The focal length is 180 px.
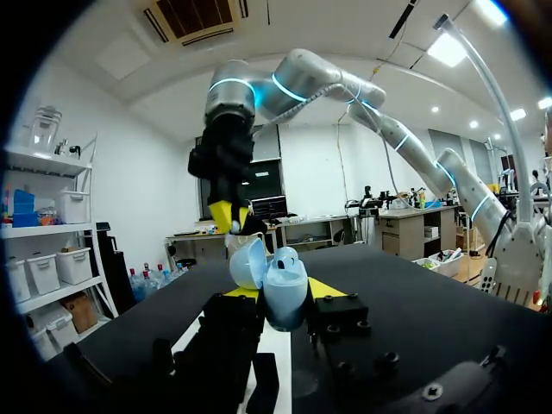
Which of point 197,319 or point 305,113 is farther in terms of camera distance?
point 305,113

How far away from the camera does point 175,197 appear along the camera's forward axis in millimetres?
2662

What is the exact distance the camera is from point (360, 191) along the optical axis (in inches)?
106.88

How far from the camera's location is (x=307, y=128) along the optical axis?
2.893 metres

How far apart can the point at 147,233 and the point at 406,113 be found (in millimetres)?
4370

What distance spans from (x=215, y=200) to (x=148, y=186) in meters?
2.537

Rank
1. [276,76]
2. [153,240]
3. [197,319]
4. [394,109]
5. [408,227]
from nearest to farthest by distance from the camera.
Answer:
[197,319], [276,76], [408,227], [153,240], [394,109]

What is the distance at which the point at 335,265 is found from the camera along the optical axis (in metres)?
0.496

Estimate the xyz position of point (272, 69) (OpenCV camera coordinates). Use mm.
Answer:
(-135, -1528, 1527)

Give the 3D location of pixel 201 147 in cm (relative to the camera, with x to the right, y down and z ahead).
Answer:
(-12.9, -9.9, 25.0)

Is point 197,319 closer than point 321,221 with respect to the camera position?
Yes

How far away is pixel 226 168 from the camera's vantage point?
23.4 cm

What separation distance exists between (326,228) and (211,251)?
1.845 meters

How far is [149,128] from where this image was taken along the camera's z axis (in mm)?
1929

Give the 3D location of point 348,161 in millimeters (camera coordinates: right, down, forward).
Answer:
(1057, -815, 2826)

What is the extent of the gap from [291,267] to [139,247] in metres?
2.420

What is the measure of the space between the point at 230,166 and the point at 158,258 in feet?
8.307

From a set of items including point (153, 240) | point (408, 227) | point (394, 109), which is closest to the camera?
point (408, 227)

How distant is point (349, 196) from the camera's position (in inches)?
110.06

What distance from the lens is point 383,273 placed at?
359 millimetres

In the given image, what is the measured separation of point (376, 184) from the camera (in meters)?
2.678

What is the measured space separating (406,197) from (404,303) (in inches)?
95.53

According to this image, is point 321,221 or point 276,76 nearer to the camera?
point 276,76
